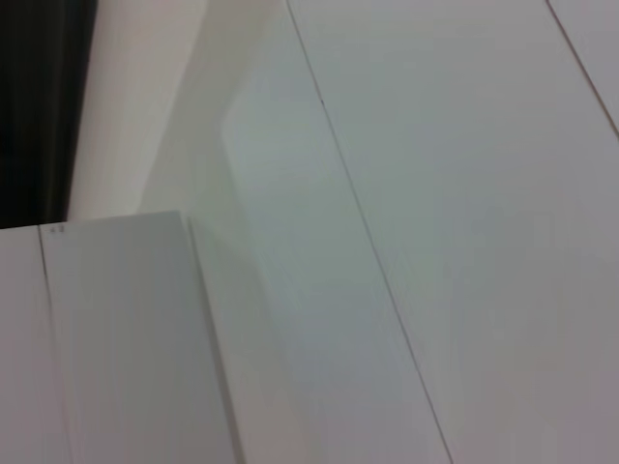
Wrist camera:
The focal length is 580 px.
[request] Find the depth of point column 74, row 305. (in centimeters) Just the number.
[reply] 136.1
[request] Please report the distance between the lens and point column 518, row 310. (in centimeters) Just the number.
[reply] 59.4
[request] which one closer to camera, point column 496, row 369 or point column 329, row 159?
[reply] point column 496, row 369
